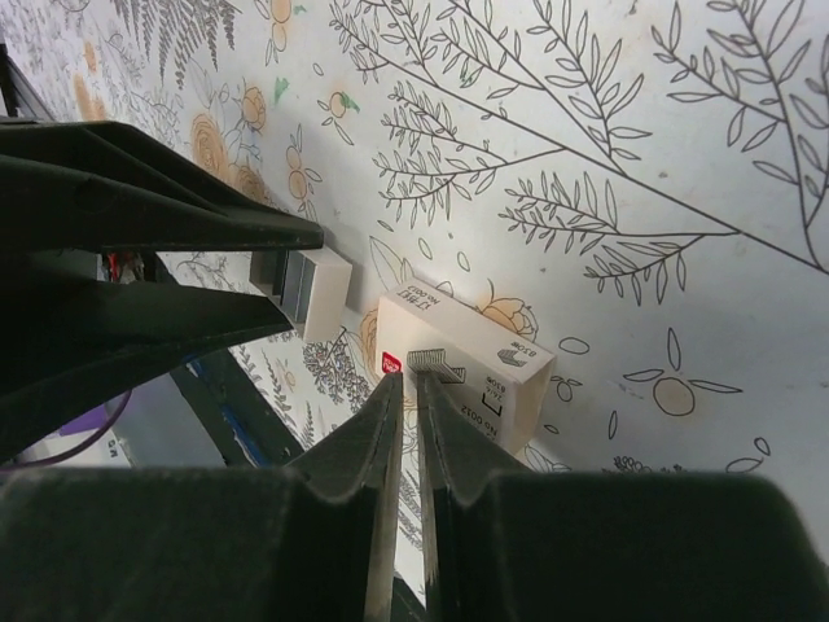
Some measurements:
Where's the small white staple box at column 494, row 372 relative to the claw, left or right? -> right
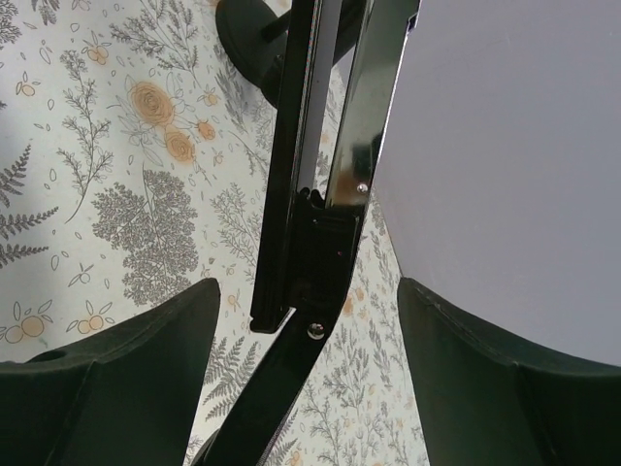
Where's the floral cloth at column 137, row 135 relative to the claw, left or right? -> left
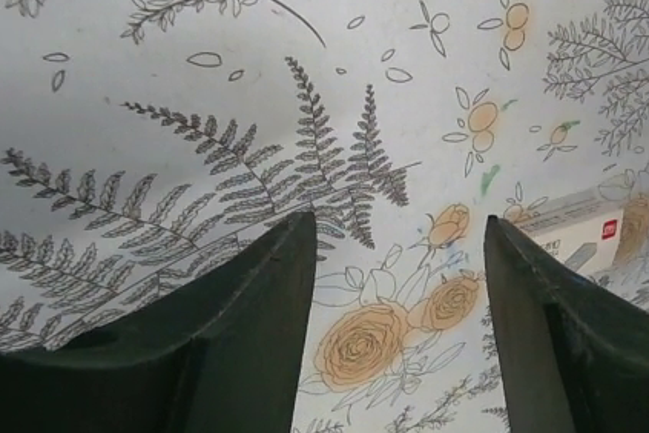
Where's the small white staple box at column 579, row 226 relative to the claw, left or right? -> right
